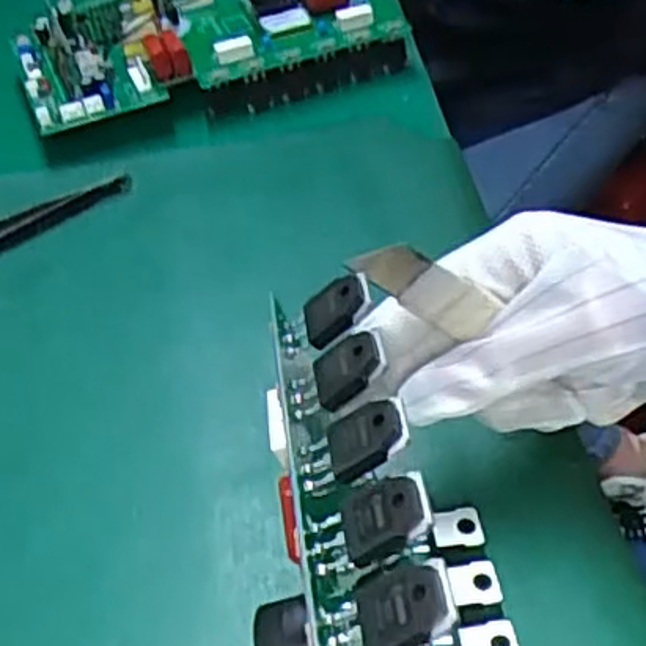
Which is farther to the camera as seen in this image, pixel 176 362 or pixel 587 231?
pixel 176 362

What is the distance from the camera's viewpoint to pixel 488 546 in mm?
322

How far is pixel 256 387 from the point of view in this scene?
0.40 m

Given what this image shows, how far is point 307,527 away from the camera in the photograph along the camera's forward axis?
8.34 inches

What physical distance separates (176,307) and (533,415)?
0.19 meters

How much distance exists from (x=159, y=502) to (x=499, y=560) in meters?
0.13

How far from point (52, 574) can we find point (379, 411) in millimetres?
177

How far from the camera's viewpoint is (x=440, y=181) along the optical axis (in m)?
0.49

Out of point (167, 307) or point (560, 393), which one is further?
point (167, 307)

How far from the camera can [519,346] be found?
0.961ft

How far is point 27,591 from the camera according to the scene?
33.4 cm

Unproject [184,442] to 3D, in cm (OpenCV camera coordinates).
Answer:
(-5.5, 4.8, 37.9)

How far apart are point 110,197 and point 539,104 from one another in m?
0.51

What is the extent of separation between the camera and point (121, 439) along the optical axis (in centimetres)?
38.5

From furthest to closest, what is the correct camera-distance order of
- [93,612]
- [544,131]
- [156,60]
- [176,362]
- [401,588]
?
[544,131], [156,60], [176,362], [93,612], [401,588]

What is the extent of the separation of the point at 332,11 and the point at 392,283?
0.33 metres

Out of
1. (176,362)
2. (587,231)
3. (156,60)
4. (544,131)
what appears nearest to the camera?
(587,231)

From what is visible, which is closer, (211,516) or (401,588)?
(401,588)

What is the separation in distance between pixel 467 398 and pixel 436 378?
0.01m

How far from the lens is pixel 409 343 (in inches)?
12.63

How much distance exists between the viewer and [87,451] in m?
0.38

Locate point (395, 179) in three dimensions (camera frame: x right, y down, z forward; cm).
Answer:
(3.9, -7.6, 49.8)

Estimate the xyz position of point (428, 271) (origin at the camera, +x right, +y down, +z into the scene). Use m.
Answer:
(0.033, -0.016, 0.290)
